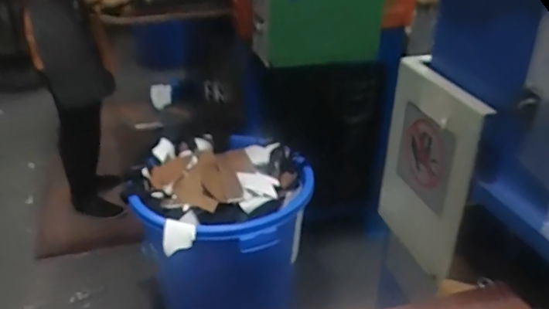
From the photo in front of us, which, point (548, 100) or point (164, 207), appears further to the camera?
point (164, 207)

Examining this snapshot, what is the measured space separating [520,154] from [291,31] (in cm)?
102.5

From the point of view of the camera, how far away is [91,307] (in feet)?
6.676

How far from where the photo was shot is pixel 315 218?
2114mm

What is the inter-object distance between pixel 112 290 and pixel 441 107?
182.4 cm

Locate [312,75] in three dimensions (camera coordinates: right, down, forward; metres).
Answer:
(0.126, -0.260, 1.654)

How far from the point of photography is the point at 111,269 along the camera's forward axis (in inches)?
85.68

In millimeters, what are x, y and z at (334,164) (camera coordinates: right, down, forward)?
(240, 39, 2015)

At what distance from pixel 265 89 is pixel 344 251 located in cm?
80.1

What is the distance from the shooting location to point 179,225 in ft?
4.521

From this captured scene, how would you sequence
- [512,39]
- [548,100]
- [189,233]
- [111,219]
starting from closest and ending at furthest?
[548,100] → [512,39] → [189,233] → [111,219]

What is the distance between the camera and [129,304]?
209.0 cm

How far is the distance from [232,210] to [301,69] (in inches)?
19.74

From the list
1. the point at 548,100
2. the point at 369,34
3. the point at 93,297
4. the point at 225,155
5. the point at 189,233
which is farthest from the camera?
the point at 93,297

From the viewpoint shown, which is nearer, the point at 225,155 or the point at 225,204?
the point at 225,204

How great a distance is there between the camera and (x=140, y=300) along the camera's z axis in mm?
2095

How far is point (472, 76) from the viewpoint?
66.3 cm

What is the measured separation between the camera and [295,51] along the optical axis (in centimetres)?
154.1

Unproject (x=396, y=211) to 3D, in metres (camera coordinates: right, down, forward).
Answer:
(0.193, 0.090, 0.798)

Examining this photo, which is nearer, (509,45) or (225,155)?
(509,45)

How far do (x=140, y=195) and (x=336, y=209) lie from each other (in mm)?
866

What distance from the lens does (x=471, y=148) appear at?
601 millimetres

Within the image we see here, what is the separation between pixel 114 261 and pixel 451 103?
76.20 inches
